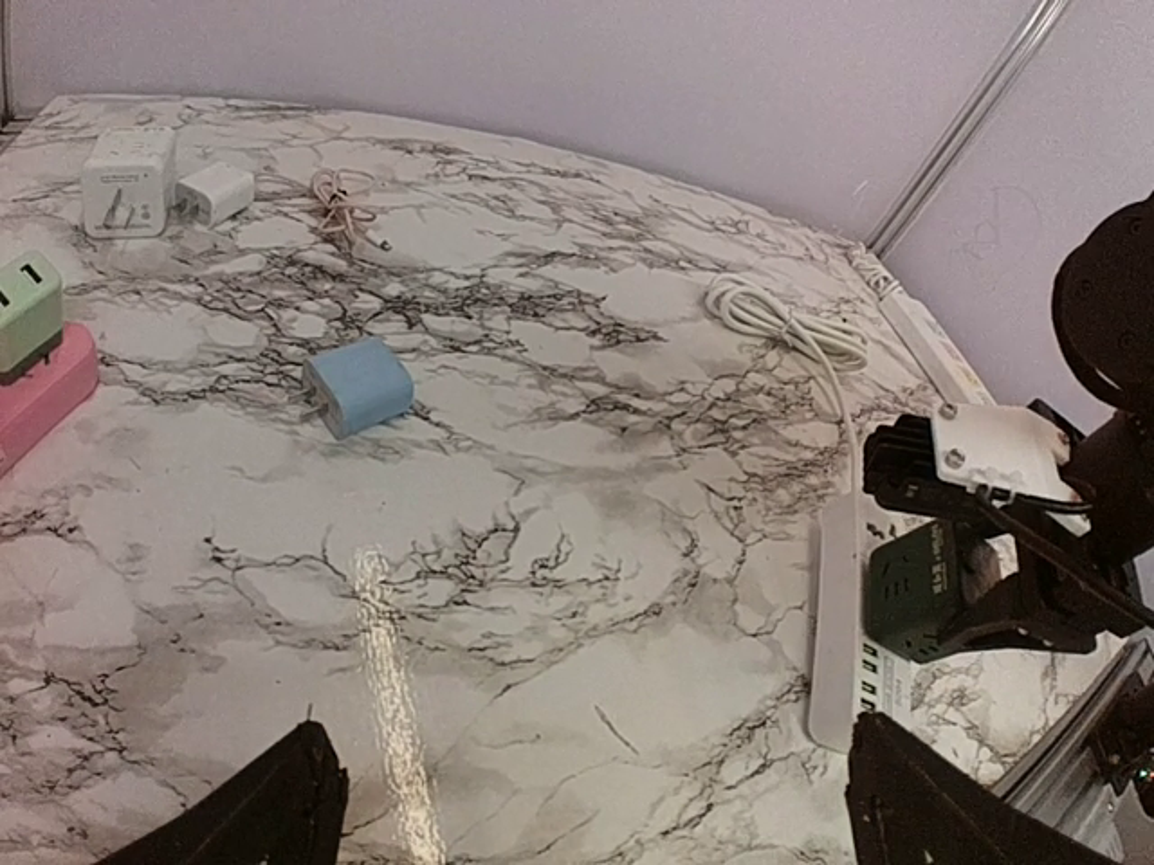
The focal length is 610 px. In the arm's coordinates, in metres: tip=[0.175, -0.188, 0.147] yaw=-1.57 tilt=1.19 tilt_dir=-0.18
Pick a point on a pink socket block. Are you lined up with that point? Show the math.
Pink socket block: at (58, 395)
Spot straight below the gripper: (441, 826)
Error right in the picture ≈ -0.211 m
Error up in the picture ≈ 0.133 m
Picture right, in the arm's axes = (cos(yaw), sin(yaw)) = (cos(-1.57), sin(-1.57)) = (0.001, -1.000)
Picture up, in the arm's axes = (-sin(yaw), cos(yaw)) = (1.000, 0.001)
Move = error right * picture right + error up * picture up = -0.211 * (0.001, -1.000) + 0.133 * (1.000, 0.001) = (0.133, 0.211) m
Target = tip + move = (0.175, -0.188) + (0.133, 0.211) = (0.308, 0.023) m
Distance to move = sqrt(0.133^2 + 0.211^2) = 0.249 m
Lined up (within 0.02 m)? 0.249 >= 0.02, so no
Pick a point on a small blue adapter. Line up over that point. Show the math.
Small blue adapter: at (357, 382)
Spot straight below the gripper: (441, 826)
Error right in the picture ≈ -0.070 m
Error up in the picture ≈ 0.185 m
Picture right, in the arm's axes = (cos(yaw), sin(yaw)) = (cos(-1.57), sin(-1.57)) = (0.001, -1.000)
Picture up, in the arm's axes = (-sin(yaw), cos(yaw)) = (1.000, 0.001)
Move = error right * picture right + error up * picture up = -0.070 * (0.001, -1.000) + 0.185 * (1.000, 0.001) = (0.185, 0.070) m
Target = tip + move = (0.175, -0.188) + (0.185, 0.070) = (0.360, -0.118) m
Distance to move = sqrt(0.185^2 + 0.070^2) = 0.198 m
Already lined up (within 0.02 m)? 0.198 >= 0.02, so no
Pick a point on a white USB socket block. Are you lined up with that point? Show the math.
White USB socket block: at (130, 170)
Spot straight below the gripper: (441, 826)
Error right in the picture ≈ -0.257 m
Error up in the picture ≈ 0.280 m
Picture right, in the arm's axes = (cos(yaw), sin(yaw)) = (cos(-1.57), sin(-1.57)) = (0.001, -1.000)
Picture up, in the arm's axes = (-sin(yaw), cos(yaw)) = (1.000, 0.001)
Move = error right * picture right + error up * picture up = -0.257 * (0.001, -1.000) + 0.280 * (1.000, 0.001) = (0.280, 0.257) m
Target = tip + move = (0.175, -0.188) + (0.280, 0.257) = (0.455, 0.069) m
Distance to move = sqrt(0.280^2 + 0.257^2) = 0.380 m
Lined up (within 0.02 m)? 0.380 >= 0.02, so no
